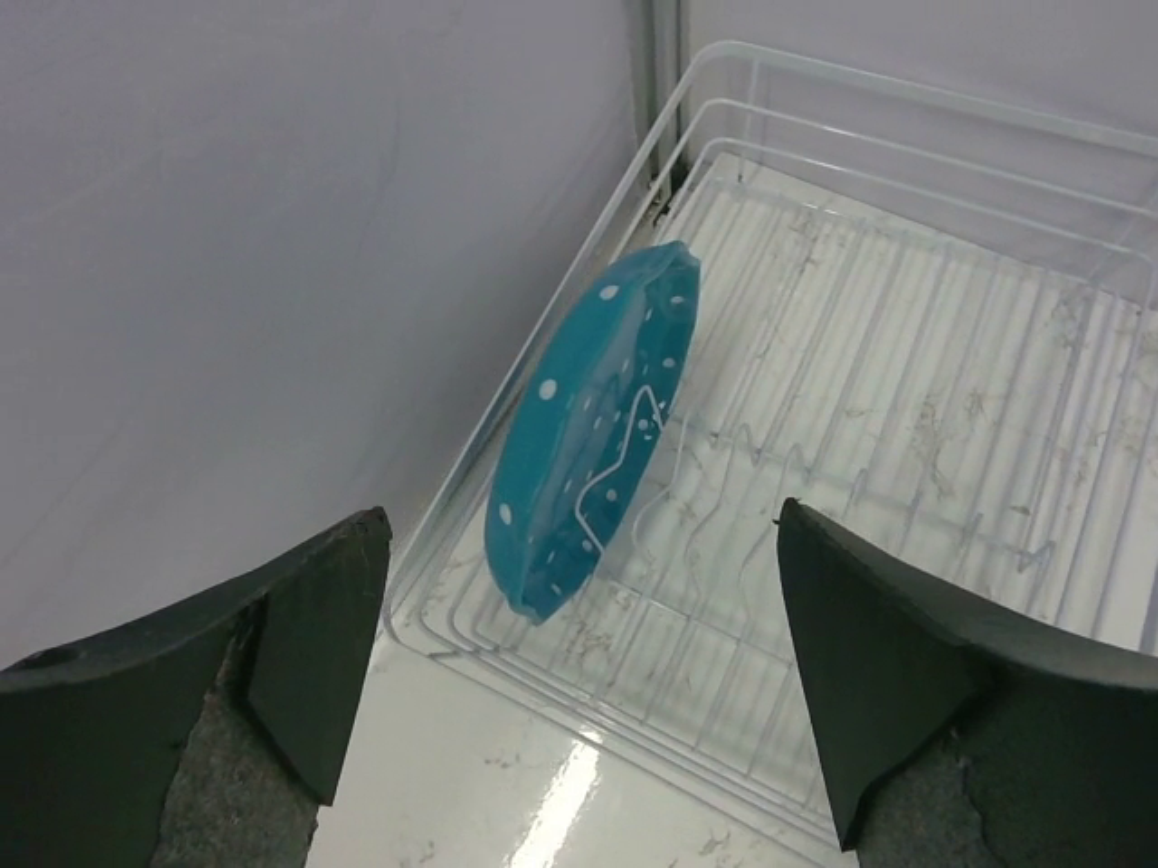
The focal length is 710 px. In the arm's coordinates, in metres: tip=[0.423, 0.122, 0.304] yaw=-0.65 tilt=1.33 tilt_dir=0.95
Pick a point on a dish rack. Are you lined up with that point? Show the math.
Dish rack: at (923, 360)
Spot straight below the gripper: (644, 685)
Error right in the picture ≈ 0.191 m
Error up in the picture ≈ 0.199 m
Picture right, in the arm's axes = (cos(yaw), sin(yaw)) = (cos(-0.65), sin(-0.65)) = (0.796, -0.605)
Picture up, in the arm's axes = (-sin(yaw), cos(yaw)) = (0.605, 0.796)
Move = error right × picture right + error up × picture up = 0.191 × (0.796, -0.605) + 0.199 × (0.605, 0.796) = (0.272, 0.043) m
Goal = tip + move = (0.423, 0.122) + (0.272, 0.043) = (0.695, 0.165) m
Length of the move = √(0.272² + 0.043²) = 0.275 m
Lined up (within 0.02 m)? 0.275 ≥ 0.02, so no
